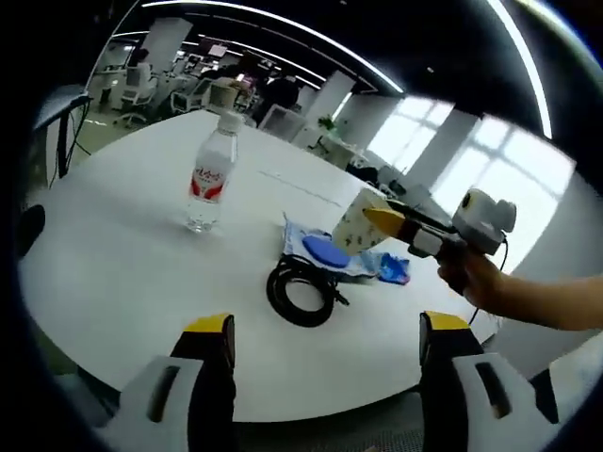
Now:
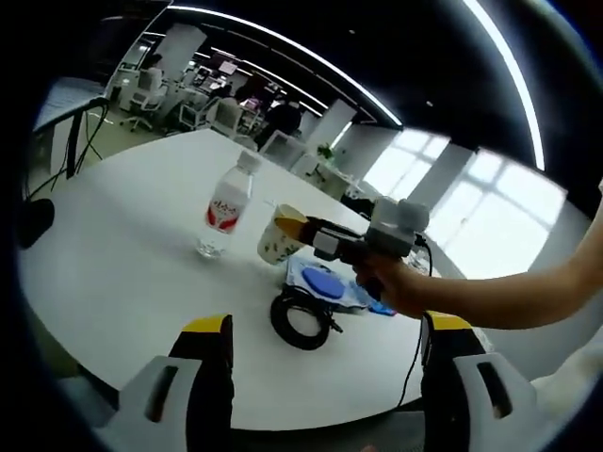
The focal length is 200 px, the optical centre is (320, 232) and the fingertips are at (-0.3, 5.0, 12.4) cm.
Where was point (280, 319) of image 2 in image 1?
[278, 294]
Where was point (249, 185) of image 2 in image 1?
[232, 147]
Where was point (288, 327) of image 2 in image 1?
[287, 302]
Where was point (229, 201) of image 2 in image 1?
[212, 168]
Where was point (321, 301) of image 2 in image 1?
[324, 271]
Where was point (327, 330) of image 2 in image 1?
[331, 304]
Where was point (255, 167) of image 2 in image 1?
[238, 126]
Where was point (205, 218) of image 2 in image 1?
[190, 191]
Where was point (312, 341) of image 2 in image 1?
[315, 316]
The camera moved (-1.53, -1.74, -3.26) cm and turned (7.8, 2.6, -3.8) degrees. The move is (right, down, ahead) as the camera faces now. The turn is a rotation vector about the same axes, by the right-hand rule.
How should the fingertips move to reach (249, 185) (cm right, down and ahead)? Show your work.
In image 1: (232, 147)
Lens distortion: too large to triangulate
Estimated depth ≈ 25.9 cm
Right of the camera ≈ -9.9 cm
Down from the camera ≈ -6.5 cm
Offset = (right, down, depth) - fingertips = (-9.9, -6.5, 25.9) - (-0.3, 5.0, 12.4) = (-9.6, -11.5, 13.5) cm
If I closed now, would that point be between the fingertips? no
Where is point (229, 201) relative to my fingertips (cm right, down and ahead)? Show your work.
In image 1: (212, 168)
Lens distortion: too large to triangulate
Estimated depth ≈ 24.5 cm
Right of the camera ≈ -12.2 cm
Down from the camera ≈ -4.0 cm
Offset = (right, down, depth) - fingertips = (-12.2, -4.0, 24.5) - (-0.3, 5.0, 12.4) = (-11.9, -9.0, 12.1) cm
If I closed now, would that point be between the fingertips? no
